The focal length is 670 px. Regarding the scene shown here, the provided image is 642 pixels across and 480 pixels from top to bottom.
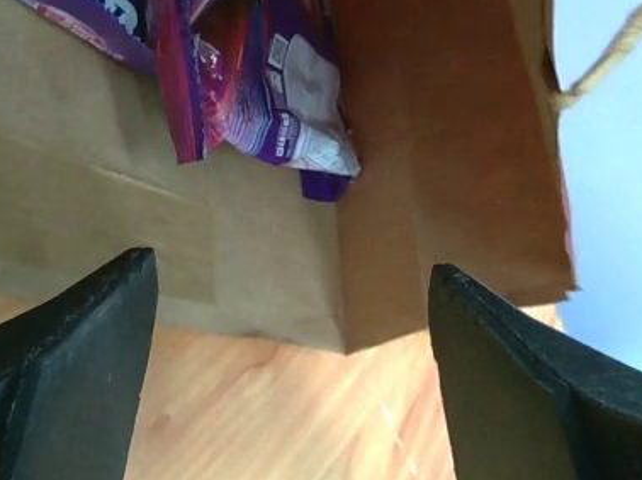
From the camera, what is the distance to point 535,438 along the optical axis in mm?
87

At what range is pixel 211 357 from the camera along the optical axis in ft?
0.817

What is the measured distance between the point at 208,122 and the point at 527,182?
0.407 ft

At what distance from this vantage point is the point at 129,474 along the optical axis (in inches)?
8.26

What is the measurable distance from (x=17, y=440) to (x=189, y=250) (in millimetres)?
172

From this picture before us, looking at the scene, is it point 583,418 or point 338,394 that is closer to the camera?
point 583,418

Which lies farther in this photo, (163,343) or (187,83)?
(163,343)

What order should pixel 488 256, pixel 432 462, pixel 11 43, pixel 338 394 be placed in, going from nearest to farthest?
pixel 11 43
pixel 488 256
pixel 338 394
pixel 432 462

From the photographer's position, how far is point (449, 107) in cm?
28.5

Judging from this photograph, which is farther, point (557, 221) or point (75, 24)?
point (557, 221)

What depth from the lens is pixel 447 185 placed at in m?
0.280

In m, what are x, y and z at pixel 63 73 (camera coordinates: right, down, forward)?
(-0.087, -0.056, 0.217)

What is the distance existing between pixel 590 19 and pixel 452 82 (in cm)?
32.8

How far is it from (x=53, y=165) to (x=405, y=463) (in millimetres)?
228

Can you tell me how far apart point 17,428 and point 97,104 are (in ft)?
0.557

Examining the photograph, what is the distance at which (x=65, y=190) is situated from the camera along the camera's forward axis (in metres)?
0.208

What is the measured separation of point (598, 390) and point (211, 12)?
0.576 ft

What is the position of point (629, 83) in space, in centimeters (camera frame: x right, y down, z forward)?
(25.7, -13.0, 55.2)

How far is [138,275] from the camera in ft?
0.433

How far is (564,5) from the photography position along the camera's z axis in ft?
1.795

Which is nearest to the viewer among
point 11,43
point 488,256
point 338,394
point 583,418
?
point 583,418

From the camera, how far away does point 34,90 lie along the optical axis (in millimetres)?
206

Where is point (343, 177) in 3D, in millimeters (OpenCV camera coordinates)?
(11, -30, 317)
